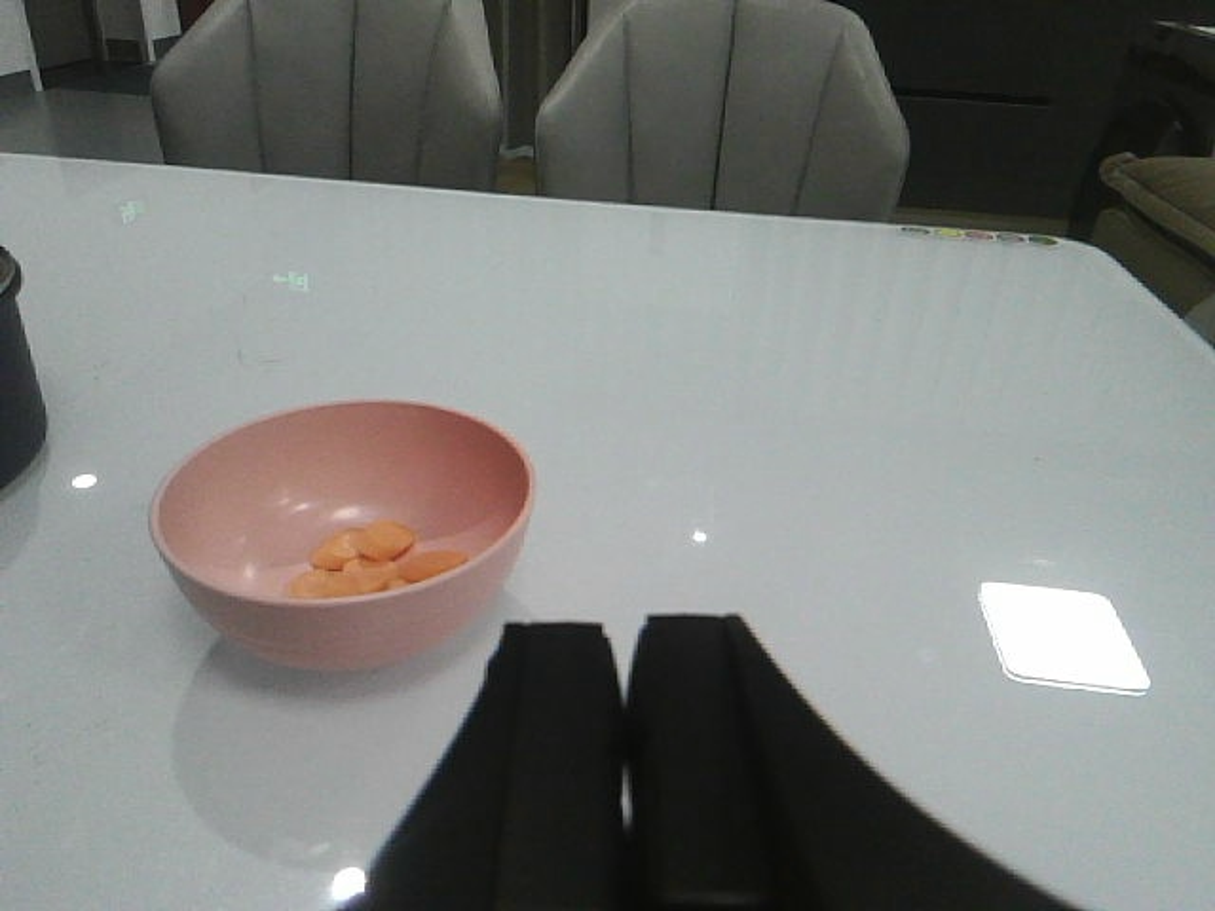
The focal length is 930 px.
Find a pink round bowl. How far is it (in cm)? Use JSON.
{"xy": [342, 526], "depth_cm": 39.2}
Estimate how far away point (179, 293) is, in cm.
64.4
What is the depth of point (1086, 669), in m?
0.365
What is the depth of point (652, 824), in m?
0.084
